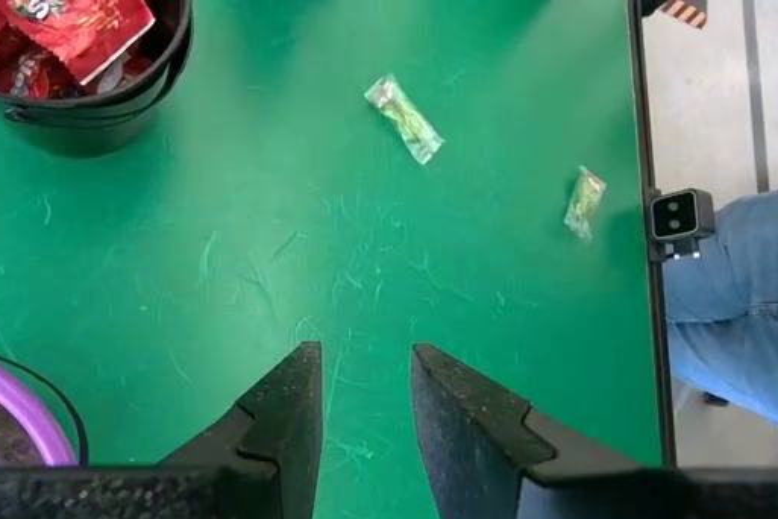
- the orange-red wrapper at pixel (85, 29) observed depth: 291mm
- left or right the orange-red wrapper at pixel (85, 29): left
- up-down alignment to the orange-red wrapper at pixel (85, 29), tool frame: up by 96mm
